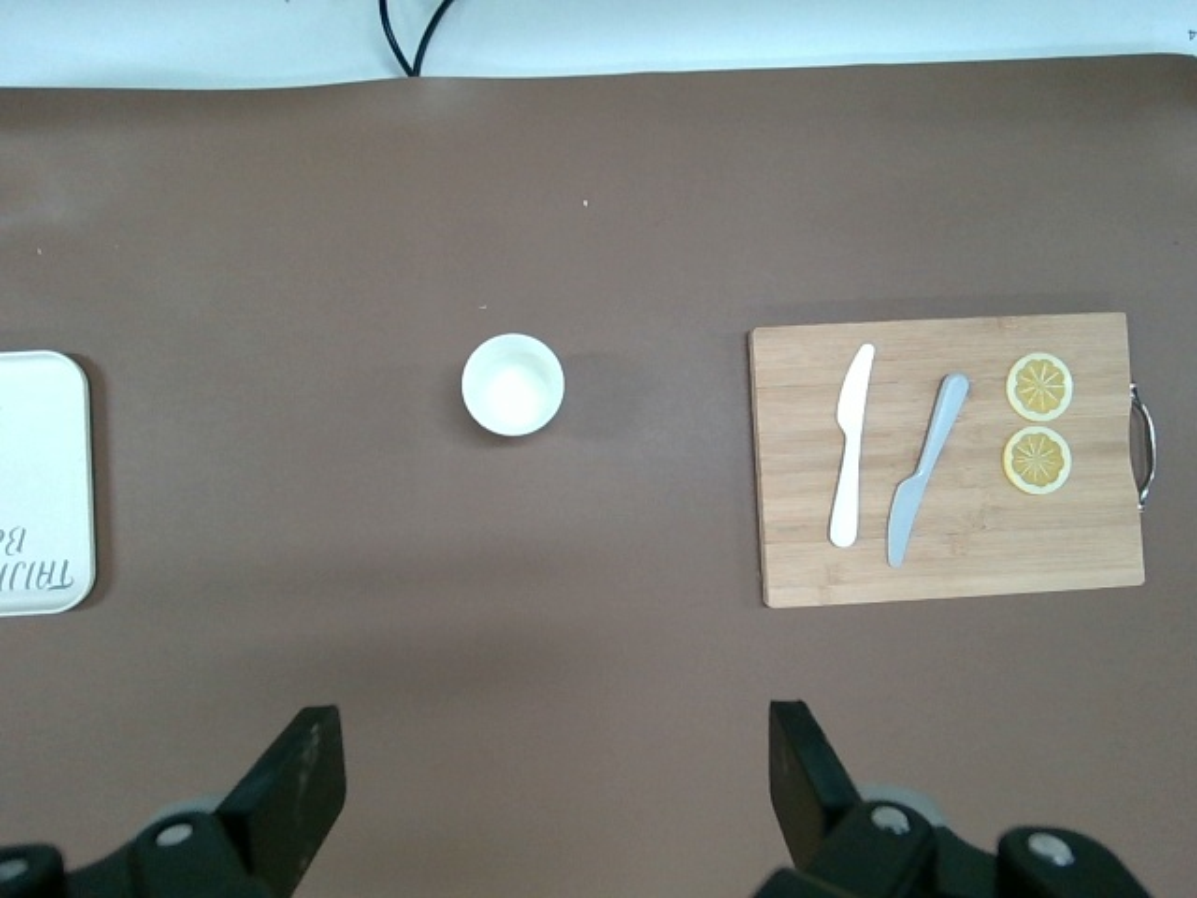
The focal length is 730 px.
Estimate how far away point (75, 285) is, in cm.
61.5
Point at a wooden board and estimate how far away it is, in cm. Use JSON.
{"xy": [986, 537], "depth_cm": 61.5}
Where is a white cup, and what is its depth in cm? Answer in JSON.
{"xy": [513, 378], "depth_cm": 56.6}
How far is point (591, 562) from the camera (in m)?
0.619
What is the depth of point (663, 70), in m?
0.634
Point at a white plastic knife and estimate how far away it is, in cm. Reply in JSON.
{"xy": [850, 412], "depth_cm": 61.3}
